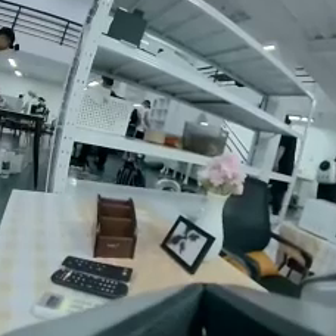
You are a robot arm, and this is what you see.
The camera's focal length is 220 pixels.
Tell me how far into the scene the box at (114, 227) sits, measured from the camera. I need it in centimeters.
57.3 centimeters.
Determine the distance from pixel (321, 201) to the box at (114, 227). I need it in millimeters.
1636 millimeters.
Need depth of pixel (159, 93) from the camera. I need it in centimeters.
169.9 centimeters.
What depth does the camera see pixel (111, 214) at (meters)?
0.606 meters.
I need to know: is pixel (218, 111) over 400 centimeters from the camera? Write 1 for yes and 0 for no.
0
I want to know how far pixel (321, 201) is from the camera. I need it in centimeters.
149.4 centimeters.
